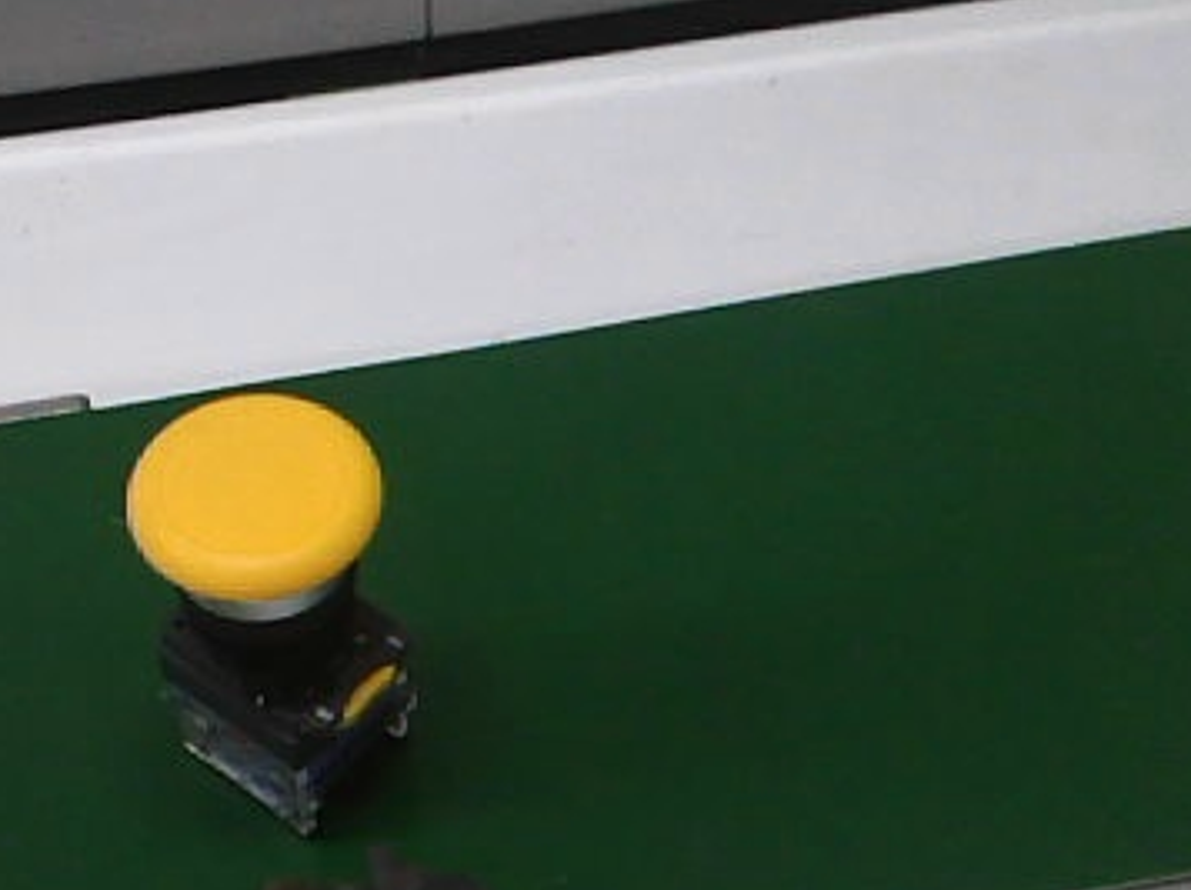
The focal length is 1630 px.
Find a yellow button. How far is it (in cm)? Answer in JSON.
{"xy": [255, 501], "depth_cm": 23.6}
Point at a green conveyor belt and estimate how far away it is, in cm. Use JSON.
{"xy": [839, 611], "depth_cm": 31.4}
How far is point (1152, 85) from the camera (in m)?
0.50
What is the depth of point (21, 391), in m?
0.46
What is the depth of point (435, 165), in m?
0.50
